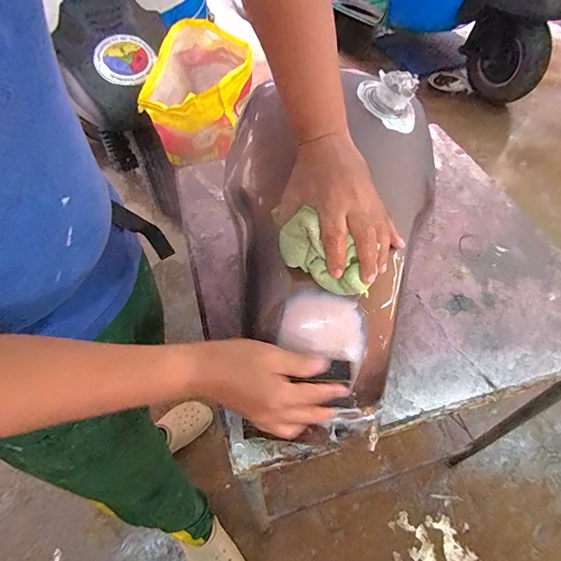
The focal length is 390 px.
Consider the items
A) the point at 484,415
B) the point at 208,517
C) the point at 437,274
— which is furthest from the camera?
the point at 484,415

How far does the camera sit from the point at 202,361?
0.38 meters

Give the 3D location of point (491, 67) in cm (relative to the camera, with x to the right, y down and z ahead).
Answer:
(113.2, -114.3, 208.2)

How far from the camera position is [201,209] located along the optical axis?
72.3 cm

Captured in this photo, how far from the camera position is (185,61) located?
4.368 ft

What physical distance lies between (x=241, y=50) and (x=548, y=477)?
5.076ft

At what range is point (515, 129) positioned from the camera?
1.95m

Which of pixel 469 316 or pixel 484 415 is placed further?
pixel 484 415

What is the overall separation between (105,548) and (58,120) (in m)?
1.09

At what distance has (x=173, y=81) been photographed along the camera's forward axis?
51.52 inches

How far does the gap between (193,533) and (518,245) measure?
0.92 meters

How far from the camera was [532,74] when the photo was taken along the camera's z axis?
1.99m

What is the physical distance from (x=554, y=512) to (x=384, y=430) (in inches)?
37.07

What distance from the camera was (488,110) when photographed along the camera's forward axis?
211.5 centimetres

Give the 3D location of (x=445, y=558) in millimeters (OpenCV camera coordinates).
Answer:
(416, 698, 975)

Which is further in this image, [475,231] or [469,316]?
[475,231]

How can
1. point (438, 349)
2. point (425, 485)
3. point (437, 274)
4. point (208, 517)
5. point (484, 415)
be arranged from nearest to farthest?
point (438, 349)
point (437, 274)
point (208, 517)
point (425, 485)
point (484, 415)

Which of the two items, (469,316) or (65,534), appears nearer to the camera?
(469,316)

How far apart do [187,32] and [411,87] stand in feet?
3.34

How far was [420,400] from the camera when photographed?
498 millimetres

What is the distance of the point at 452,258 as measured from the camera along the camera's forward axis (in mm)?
635

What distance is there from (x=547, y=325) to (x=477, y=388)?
0.523 ft

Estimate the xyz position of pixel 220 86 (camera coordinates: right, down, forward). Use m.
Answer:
(-0.174, -0.560, 1.123)
